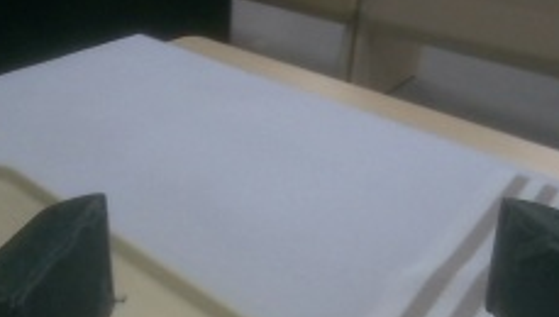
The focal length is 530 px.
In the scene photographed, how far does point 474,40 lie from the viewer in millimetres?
1716

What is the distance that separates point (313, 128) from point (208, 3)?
1.09m

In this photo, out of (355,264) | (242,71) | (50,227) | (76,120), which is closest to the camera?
(50,227)

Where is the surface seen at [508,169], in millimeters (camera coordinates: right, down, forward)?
(195, 10, 463)

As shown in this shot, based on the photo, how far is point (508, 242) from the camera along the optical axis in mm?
82

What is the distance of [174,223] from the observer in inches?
14.81

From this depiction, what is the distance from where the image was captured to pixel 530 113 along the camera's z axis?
232.7 centimetres

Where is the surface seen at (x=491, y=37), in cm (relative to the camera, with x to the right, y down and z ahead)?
(64.8, -36.7, 168.2)

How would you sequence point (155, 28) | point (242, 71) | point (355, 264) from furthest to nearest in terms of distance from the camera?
point (155, 28) > point (242, 71) > point (355, 264)

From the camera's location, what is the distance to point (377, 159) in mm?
468

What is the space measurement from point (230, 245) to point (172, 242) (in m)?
0.04

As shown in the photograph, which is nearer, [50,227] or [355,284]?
[50,227]

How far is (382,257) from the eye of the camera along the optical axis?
356 mm

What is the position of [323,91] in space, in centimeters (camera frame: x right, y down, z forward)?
(4.9, -7.5, 60.8)

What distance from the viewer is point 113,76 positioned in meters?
0.59

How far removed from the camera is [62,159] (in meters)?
0.44

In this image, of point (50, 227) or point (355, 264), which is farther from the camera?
point (355, 264)

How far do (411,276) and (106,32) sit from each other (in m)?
1.04

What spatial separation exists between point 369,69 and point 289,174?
68.28 inches

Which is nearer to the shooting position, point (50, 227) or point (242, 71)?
point (50, 227)

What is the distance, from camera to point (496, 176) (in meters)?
0.45

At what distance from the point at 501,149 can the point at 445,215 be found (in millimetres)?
156

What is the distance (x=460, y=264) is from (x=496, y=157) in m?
0.16
